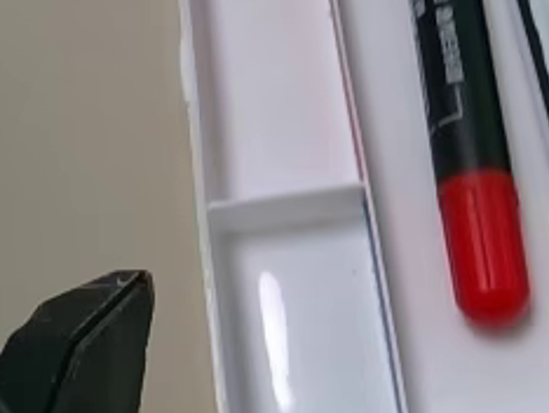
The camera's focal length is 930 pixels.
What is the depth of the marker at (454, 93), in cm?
22.0
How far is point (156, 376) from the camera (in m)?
0.206
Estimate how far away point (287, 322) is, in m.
0.207
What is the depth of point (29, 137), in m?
0.229
